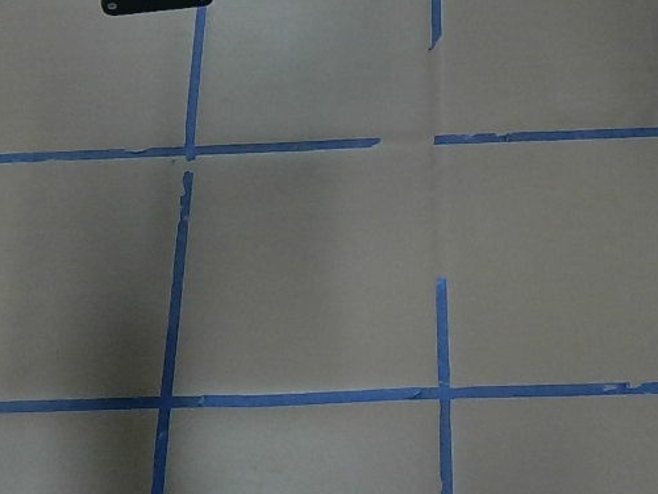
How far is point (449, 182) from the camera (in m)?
0.866
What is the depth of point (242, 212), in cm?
86.7
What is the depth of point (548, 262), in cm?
82.9
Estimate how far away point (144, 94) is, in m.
0.924
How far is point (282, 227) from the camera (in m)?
0.859
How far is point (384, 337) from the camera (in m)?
0.807
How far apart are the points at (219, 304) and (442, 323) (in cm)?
20.3
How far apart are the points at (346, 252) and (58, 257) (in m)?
0.270
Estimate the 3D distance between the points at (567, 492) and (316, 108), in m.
0.419
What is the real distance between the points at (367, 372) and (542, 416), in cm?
15.4
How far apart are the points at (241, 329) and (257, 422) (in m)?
0.083
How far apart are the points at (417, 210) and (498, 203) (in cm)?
7.5
